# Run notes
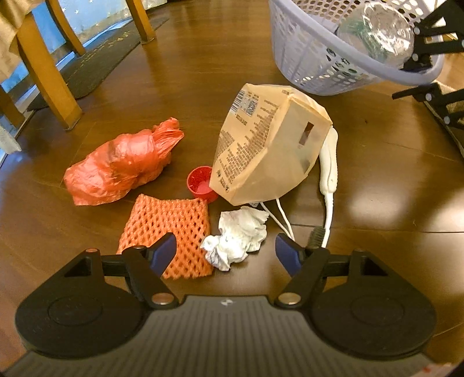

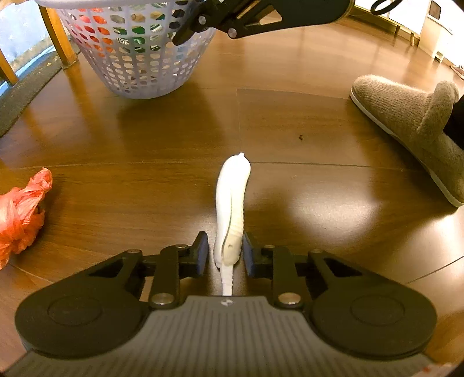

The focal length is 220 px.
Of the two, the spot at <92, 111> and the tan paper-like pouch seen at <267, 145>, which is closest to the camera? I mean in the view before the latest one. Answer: the tan paper-like pouch seen at <267, 145>
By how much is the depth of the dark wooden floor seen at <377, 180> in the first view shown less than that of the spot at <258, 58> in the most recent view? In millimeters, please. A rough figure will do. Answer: 129 mm
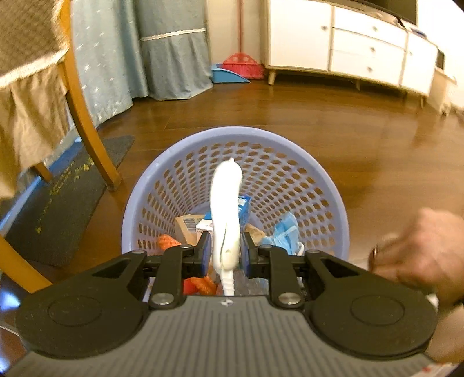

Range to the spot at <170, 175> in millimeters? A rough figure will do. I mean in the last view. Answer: 225 mm
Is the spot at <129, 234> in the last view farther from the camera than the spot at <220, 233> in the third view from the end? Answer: no
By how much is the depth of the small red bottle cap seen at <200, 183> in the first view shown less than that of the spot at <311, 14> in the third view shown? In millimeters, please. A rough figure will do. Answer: 562 mm
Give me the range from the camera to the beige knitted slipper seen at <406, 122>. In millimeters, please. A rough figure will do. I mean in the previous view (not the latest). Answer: 204 mm
